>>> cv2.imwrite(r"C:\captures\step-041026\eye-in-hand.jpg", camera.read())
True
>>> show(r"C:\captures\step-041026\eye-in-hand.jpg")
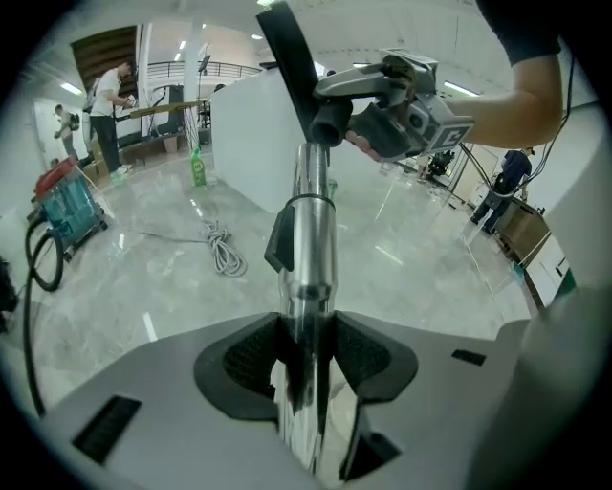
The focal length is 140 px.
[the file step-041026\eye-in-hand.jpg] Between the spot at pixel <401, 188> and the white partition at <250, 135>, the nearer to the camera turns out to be the white partition at <250, 135>.
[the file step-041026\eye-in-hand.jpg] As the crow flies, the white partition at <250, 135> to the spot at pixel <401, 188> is 177.7 centimeters.
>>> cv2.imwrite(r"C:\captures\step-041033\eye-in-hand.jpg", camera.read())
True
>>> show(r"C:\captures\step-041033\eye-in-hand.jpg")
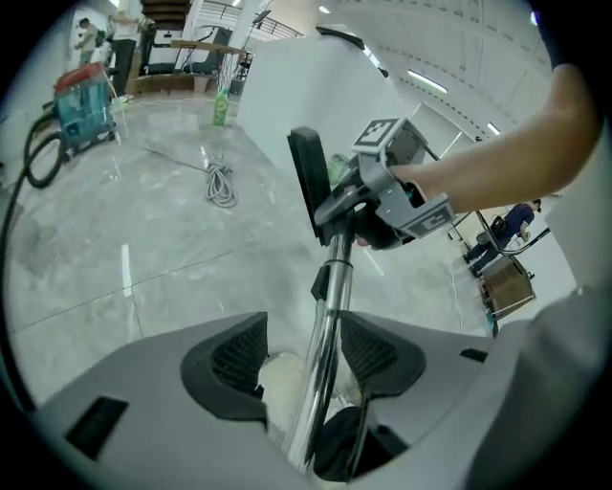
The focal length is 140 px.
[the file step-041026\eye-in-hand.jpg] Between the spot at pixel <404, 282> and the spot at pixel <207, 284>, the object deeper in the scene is the spot at pixel <404, 282>.
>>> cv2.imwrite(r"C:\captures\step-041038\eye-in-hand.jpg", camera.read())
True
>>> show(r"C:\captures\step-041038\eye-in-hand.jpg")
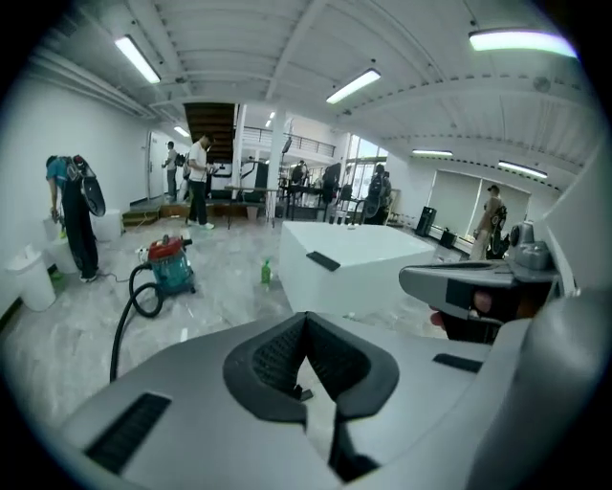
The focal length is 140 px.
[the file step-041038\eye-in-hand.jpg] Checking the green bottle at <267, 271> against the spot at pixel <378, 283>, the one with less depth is the spot at pixel <378, 283>.
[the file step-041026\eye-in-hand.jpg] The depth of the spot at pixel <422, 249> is 63.9 centimeters.
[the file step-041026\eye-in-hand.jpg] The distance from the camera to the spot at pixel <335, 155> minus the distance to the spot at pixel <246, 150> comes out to 8.8 centimeters.
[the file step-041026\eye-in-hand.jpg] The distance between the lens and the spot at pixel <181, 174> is 92.7 centimeters.
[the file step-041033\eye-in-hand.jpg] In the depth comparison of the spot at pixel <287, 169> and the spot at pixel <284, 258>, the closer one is the spot at pixel <284, 258>.
